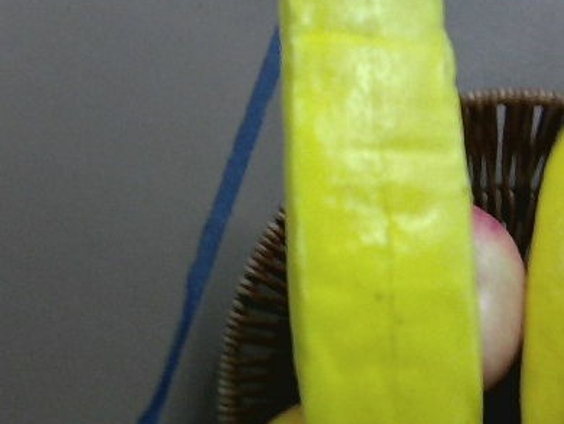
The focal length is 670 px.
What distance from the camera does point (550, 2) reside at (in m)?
0.312

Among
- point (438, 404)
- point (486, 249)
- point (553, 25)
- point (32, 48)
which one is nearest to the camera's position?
point (438, 404)

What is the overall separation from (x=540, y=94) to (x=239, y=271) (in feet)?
0.504

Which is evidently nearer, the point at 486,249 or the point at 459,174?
the point at 459,174

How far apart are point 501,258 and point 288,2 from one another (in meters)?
0.134

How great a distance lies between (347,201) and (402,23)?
39 mm

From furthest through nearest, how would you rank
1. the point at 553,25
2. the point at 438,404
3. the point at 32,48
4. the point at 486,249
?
the point at 32,48 → the point at 553,25 → the point at 486,249 → the point at 438,404

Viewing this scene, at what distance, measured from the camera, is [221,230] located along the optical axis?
0.318 metres

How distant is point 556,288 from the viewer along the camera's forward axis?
0.710 ft

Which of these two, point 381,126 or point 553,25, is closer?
point 381,126

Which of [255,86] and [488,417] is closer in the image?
[488,417]

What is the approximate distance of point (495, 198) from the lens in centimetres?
28.9

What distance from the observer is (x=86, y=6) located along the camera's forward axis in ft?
1.120

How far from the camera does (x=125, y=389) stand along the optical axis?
0.315 m

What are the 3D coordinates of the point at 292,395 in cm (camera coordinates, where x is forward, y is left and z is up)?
(28.6, -0.5, -7.7)

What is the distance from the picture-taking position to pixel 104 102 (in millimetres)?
334

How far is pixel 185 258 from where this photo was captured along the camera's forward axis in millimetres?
319

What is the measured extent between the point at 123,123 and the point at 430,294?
240 mm

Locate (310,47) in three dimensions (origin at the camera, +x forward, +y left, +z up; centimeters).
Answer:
(13.3, -0.6, 3.3)

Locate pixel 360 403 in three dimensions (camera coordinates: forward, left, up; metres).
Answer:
(0.122, -0.014, -0.034)

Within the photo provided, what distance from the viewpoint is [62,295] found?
1.063ft

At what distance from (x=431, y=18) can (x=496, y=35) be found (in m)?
0.196

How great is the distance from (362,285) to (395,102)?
36mm
